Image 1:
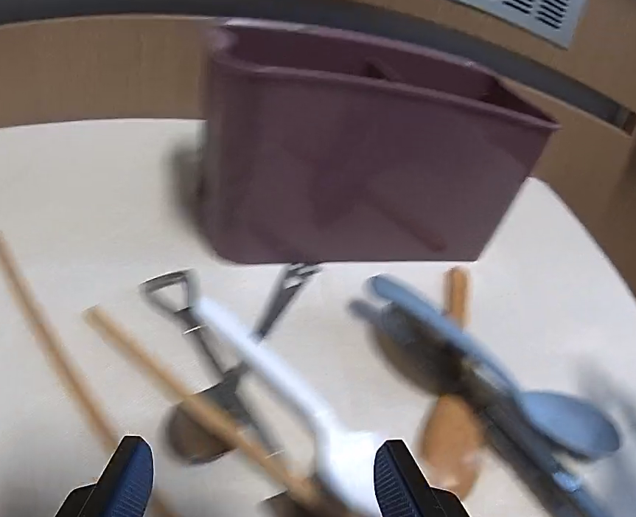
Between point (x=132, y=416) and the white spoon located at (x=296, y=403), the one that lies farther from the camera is the white spoon located at (x=296, y=403).
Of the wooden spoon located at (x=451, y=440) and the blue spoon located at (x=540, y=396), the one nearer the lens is the wooden spoon.
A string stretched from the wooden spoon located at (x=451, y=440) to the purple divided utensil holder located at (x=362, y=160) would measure 13 centimetres.
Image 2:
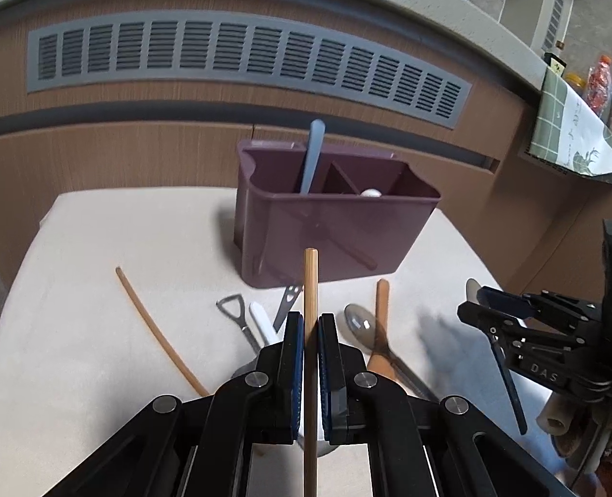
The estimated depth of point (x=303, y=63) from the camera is 29 centimetres.
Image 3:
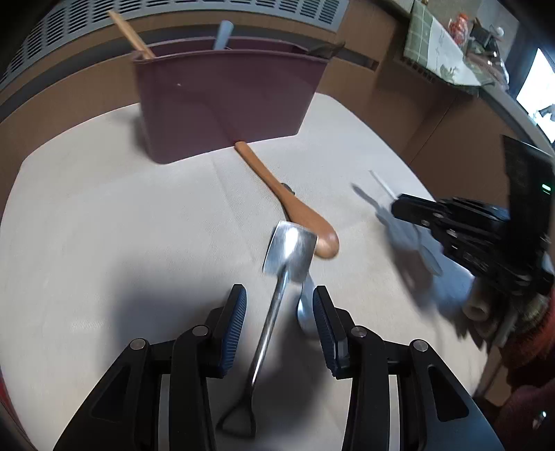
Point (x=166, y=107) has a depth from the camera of 13 centimetres.
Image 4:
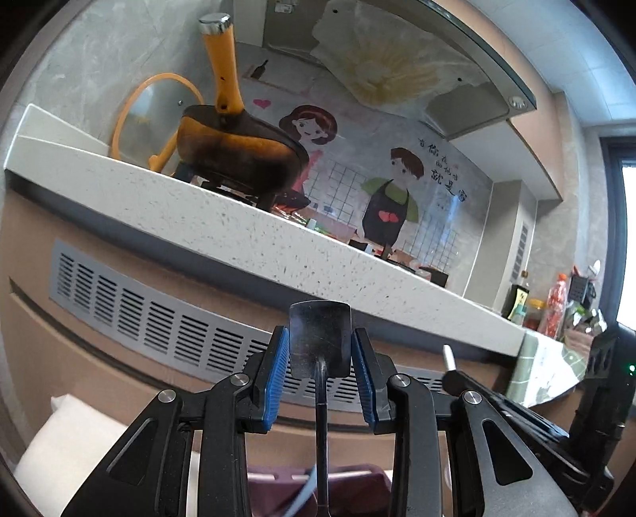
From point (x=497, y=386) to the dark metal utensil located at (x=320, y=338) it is 49 centimetres.
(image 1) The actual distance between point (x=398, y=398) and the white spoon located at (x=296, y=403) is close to 5 centimetres.
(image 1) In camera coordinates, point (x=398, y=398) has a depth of 19 centimetres.
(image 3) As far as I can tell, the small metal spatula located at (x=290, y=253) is 15 centimetres from the camera.
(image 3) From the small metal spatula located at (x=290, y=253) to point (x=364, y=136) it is 26 centimetres.
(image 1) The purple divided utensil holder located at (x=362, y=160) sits 21 centimetres from the camera.
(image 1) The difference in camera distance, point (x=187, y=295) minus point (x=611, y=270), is -14 centimetres.
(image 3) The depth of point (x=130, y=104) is 22 centimetres.
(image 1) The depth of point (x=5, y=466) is 12 centimetres.
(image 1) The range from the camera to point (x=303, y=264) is 24 centimetres.
